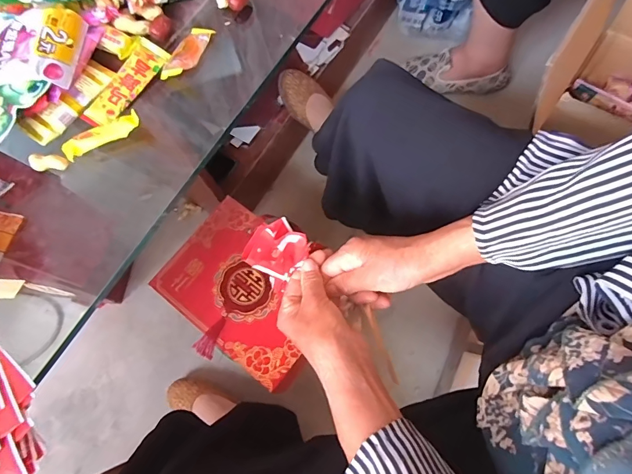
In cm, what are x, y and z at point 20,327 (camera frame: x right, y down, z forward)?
(-58.3, 18.0, 78.2)

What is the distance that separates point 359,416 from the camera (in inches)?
12.27

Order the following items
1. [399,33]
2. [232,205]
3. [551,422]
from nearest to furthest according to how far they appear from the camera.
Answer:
[551,422] → [232,205] → [399,33]

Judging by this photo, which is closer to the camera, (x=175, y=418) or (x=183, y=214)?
(x=175, y=418)

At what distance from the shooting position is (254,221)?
0.650 metres

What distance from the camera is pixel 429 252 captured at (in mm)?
349

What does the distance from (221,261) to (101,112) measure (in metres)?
0.288

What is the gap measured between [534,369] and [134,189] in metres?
0.867

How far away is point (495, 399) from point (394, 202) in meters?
0.234

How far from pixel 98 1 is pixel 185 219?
1.693ft

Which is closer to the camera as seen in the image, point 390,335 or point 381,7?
point 390,335

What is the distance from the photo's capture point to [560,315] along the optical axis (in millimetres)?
356

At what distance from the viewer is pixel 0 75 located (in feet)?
1.271

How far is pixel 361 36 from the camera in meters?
1.051

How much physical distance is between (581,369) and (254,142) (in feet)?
2.271

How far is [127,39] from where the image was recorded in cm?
42.6

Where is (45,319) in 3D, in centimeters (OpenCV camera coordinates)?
(-56.3, 17.2, 82.3)

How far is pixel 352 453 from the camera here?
30.0 cm

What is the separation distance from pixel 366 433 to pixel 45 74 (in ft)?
1.417

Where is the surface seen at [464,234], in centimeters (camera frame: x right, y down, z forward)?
(12.5, -0.2, 33.3)

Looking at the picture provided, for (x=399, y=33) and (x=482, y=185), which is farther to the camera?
(x=399, y=33)

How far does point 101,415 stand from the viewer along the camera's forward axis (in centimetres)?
74.8

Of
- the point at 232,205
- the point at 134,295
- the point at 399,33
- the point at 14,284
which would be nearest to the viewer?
the point at 14,284
